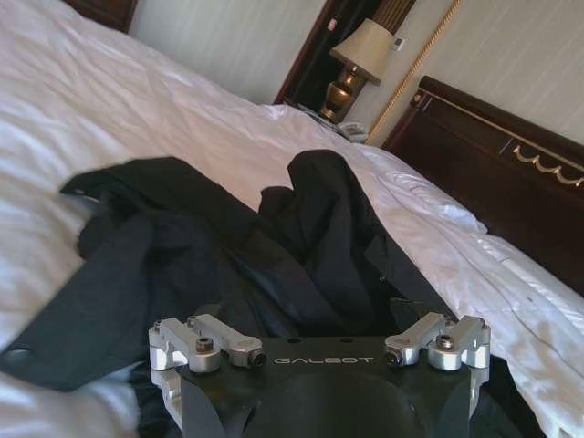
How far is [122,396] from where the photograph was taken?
0.299 meters

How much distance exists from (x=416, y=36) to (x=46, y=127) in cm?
264.8

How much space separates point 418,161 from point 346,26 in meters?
2.058

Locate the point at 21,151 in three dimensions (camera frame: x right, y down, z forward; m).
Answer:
(-0.363, -0.097, 0.473)

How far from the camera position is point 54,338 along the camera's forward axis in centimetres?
26.1

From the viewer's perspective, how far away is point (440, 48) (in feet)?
7.763

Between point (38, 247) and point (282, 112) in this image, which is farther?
point (282, 112)

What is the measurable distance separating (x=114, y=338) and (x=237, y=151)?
74.0cm

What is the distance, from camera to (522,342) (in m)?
0.781

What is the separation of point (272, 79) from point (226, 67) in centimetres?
51.1

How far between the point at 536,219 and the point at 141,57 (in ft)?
6.019

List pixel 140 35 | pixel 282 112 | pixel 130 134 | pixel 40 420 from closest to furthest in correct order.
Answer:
pixel 40 420 → pixel 130 134 → pixel 282 112 → pixel 140 35

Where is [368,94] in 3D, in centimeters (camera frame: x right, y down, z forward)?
(58.1, -101.7, 281.4)

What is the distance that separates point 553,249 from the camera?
1618 millimetres

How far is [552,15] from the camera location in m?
1.863

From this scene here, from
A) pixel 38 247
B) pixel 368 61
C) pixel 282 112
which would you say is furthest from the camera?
pixel 368 61

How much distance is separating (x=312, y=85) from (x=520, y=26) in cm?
213.3

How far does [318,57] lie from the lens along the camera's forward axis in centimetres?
365.6

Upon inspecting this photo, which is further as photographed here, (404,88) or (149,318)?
(404,88)

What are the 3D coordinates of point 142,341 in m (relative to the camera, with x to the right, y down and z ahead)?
(-0.122, 0.095, 0.288)

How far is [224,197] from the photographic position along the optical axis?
1.375 ft

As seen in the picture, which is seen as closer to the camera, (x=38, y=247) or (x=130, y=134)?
(x=38, y=247)

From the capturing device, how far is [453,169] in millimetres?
2076
